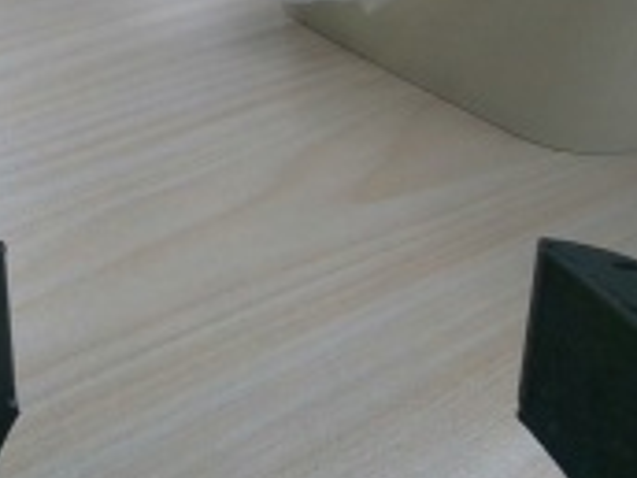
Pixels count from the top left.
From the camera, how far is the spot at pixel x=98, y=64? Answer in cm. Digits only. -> 25.2
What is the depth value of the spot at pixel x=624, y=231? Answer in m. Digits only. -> 0.212
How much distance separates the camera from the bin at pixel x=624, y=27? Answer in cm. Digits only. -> 21.3
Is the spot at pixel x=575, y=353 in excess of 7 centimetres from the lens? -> Yes
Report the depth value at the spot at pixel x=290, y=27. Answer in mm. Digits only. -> 283
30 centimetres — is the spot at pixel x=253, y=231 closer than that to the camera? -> Yes
